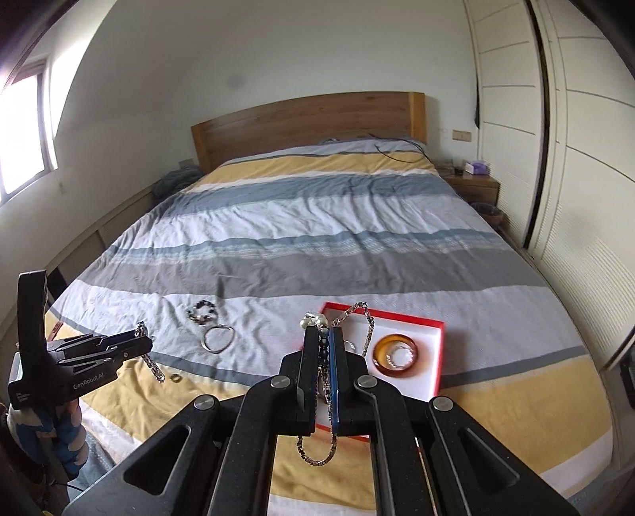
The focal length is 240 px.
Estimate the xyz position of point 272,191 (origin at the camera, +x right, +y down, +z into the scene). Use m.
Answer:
(-0.237, -0.372, 1.099)

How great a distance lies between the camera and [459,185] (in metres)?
1.375

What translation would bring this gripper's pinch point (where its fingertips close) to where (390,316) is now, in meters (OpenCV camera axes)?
(0.109, 0.038, 0.254)

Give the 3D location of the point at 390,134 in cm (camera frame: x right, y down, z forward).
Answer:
(48.5, -97.8, 152.4)

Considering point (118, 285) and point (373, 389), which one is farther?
point (118, 285)

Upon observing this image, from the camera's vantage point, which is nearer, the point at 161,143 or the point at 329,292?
the point at 329,292

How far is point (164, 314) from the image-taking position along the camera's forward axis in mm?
487

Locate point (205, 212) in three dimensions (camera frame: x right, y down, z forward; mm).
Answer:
(-542, -268, 1024)

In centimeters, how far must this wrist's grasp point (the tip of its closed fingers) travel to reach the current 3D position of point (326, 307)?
29.6

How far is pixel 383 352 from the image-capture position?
0.364m

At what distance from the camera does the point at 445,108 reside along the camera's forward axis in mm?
1384

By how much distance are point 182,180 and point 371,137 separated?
1541mm

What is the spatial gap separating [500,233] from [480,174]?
1.506 feet

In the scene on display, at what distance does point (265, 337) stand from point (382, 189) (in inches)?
32.62

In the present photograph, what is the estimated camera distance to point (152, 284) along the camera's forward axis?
0.600m

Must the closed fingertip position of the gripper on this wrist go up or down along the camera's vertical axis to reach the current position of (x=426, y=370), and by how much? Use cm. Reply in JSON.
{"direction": "down", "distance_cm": 11.5}

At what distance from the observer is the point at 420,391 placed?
30.3 cm

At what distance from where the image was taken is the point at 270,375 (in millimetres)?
357

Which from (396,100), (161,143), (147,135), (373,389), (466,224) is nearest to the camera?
(373,389)

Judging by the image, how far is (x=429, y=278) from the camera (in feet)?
1.577

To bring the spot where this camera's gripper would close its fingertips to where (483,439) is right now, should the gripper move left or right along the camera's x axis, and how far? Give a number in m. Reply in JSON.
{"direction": "right", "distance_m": 0.042}

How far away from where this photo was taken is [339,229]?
70.5cm

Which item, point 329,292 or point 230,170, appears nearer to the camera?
point 329,292

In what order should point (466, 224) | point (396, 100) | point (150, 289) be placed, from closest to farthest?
1. point (150, 289)
2. point (466, 224)
3. point (396, 100)

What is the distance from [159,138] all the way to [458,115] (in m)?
2.561

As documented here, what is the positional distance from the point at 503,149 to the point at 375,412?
1.842 metres

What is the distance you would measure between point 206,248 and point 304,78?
1.498 metres
